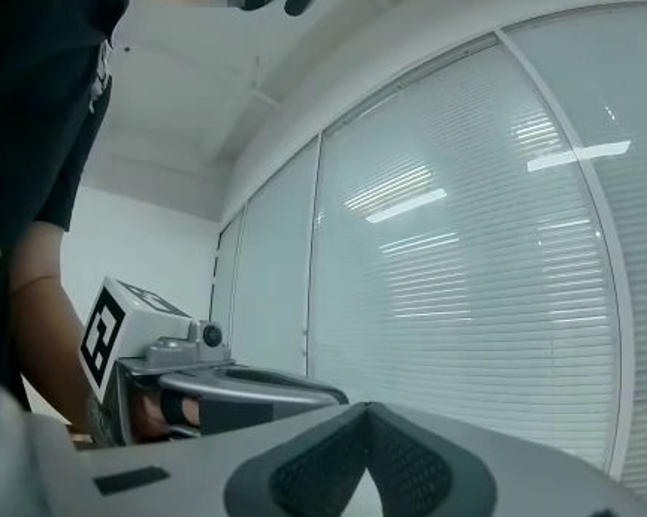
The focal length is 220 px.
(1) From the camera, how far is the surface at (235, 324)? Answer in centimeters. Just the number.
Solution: 181.2
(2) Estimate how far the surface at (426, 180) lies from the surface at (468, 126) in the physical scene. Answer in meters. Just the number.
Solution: 0.256
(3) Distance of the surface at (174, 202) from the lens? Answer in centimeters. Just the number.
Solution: 282.8
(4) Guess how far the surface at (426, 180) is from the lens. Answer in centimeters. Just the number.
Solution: 74.9
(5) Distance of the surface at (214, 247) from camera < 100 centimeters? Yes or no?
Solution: No
